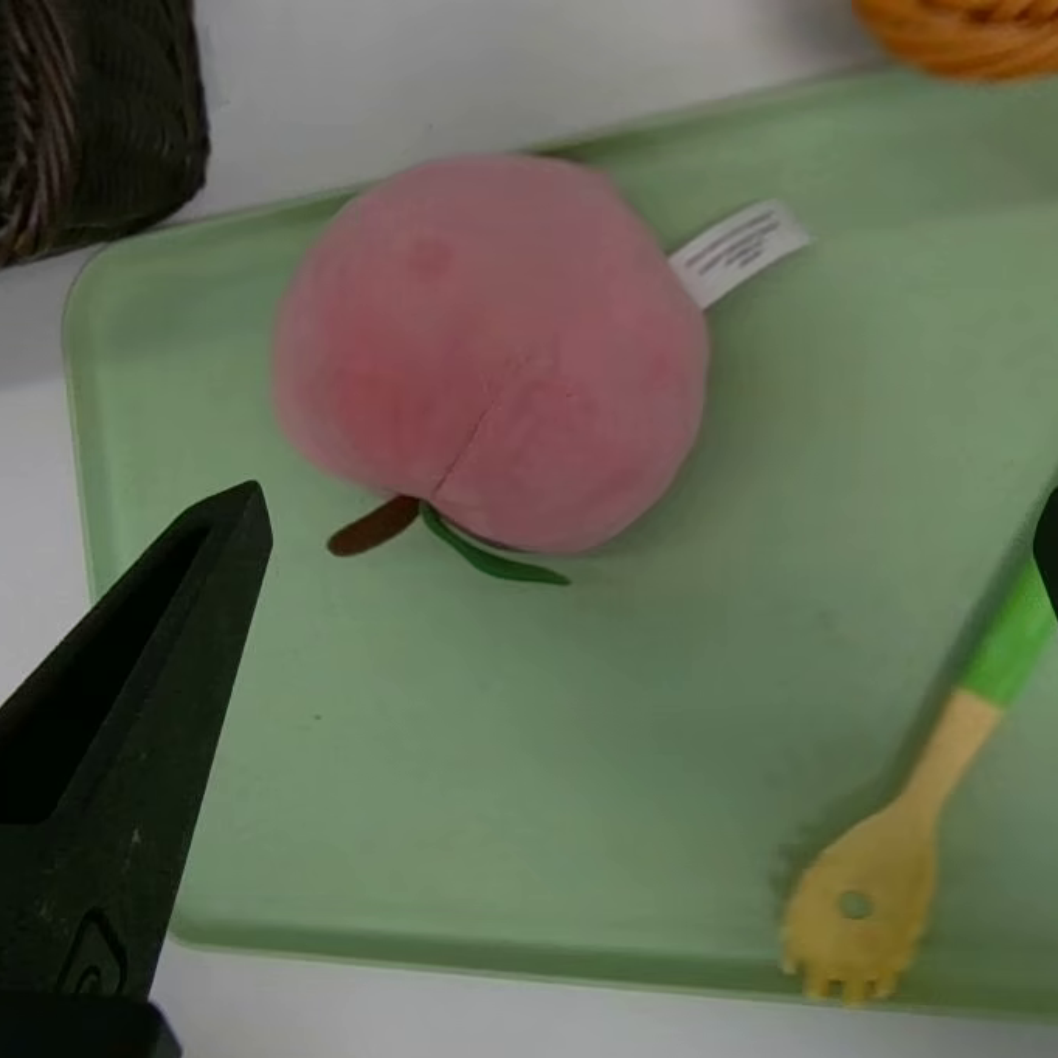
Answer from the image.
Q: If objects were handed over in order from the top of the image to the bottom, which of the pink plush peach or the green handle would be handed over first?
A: the pink plush peach
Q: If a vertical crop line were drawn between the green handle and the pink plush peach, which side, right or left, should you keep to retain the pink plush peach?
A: left
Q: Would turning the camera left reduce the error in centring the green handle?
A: no
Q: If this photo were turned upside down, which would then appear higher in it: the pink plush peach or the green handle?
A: the green handle
